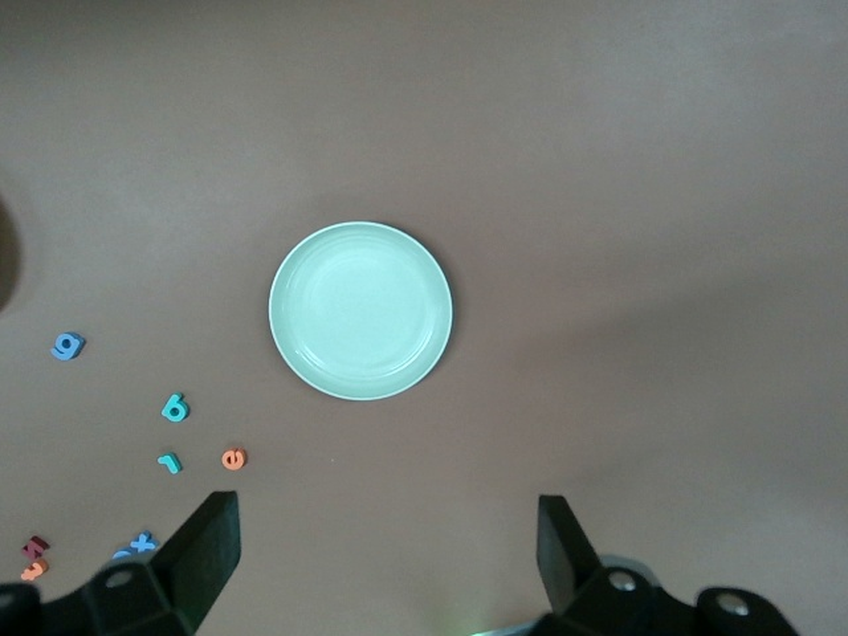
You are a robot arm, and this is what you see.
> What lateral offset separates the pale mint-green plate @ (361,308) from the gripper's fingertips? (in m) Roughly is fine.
left 0.06
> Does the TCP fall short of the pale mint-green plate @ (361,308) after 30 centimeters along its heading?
Yes.
